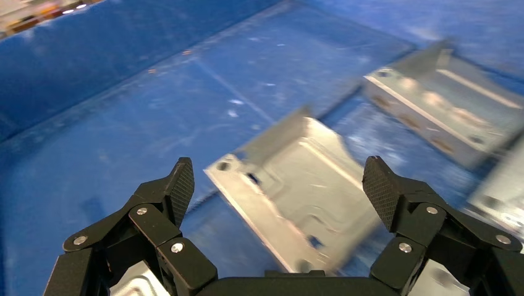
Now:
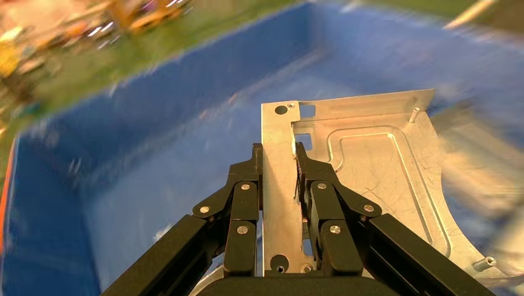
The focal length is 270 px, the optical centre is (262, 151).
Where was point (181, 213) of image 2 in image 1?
[115, 177]
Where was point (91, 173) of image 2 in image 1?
[14, 139]
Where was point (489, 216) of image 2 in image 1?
[472, 162]
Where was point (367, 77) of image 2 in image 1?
[340, 25]
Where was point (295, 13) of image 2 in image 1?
out of view
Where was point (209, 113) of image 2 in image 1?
[159, 69]
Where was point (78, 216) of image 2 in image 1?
out of view
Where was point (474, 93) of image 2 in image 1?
[456, 31]
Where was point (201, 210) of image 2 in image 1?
on the gripper
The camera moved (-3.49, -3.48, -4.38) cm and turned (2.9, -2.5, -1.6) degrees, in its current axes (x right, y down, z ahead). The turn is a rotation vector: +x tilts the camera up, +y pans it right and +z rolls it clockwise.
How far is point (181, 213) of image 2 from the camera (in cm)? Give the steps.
Same point in image 1: (115, 177)
Lens distortion: small
With the camera's turn undone = (115, 177) rotated by (-2.9, 2.5, 1.6) degrees = (128, 186)
Shift in x = 128 − 181 = -53 px
Pixels from centre = 128 − 262 = -134 px
Depth = (focal length × move right − pixels from centre × move ahead) / shift = (270 × (-3.49) − (-134) × (-4.38)) / (-53) = (-942.3 − 586.92) / (-53) = -1529.22 / (-53) = 28.9 cm
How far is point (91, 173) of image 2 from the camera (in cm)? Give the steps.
Same point in image 1: (14, 139)
Lens distortion: small
With the camera's turn undone = (14, 139) rotated by (-2.9, 2.5, 1.6) degrees = (35, 146)
Shift in x = 35 − 91 = -56 px
Pixels from centre = 35 − 262 = -227 px
Depth = (focal length × move right − pixels from centre × move ahead) / shift = (270 × (-3.49) − (-227) × (-4.38)) / (-56) = (-942.3 − 994.26) / (-56) = -1936.56 / (-56) = 34.6 cm
